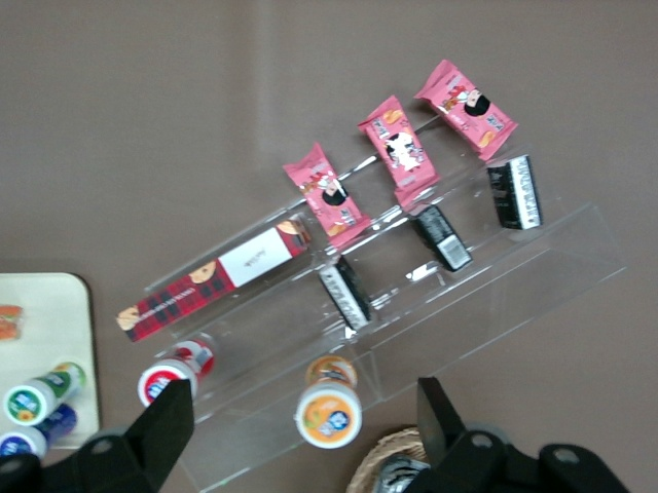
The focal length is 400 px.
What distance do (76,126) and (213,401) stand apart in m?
0.440

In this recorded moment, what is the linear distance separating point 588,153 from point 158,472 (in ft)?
2.002

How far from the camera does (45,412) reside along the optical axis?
19.93 inches

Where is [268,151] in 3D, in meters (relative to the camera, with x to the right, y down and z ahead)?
(-0.090, -0.133, 0.548)

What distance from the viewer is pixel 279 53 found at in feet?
1.756

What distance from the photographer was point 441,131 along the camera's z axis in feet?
1.765

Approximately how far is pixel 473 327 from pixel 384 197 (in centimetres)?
22.5

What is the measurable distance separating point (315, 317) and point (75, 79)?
47.3 centimetres

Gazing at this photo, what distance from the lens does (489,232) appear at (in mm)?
548

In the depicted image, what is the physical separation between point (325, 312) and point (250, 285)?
112 millimetres

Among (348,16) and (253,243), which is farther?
(348,16)

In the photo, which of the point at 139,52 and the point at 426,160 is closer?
the point at 426,160

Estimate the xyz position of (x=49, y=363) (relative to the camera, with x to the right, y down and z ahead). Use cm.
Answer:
(-42.5, 17.4, 58.7)

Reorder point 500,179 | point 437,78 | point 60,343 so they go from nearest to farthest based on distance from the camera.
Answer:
1. point 500,179
2. point 437,78
3. point 60,343

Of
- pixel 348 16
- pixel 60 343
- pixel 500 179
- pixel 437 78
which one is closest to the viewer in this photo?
pixel 500 179

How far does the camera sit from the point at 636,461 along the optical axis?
22.51 inches

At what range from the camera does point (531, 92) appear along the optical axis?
529mm

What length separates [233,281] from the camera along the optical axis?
0.455 meters

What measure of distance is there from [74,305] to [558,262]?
2.294ft

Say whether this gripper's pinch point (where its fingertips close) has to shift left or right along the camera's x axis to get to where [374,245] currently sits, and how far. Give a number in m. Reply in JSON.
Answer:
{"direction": "right", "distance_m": 0.067}

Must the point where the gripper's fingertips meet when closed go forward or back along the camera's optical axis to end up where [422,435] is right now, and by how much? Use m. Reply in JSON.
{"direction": "back", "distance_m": 0.024}

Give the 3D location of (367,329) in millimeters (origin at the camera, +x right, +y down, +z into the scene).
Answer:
(37, 89, 428)

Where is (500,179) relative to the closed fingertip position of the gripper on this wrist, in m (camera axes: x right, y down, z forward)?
(0.187, -0.126, 0.265)

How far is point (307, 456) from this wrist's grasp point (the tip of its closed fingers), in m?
0.509

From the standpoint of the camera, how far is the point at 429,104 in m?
0.500

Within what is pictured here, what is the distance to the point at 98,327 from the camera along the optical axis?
1.906ft

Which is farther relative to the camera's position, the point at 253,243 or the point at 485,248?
the point at 485,248
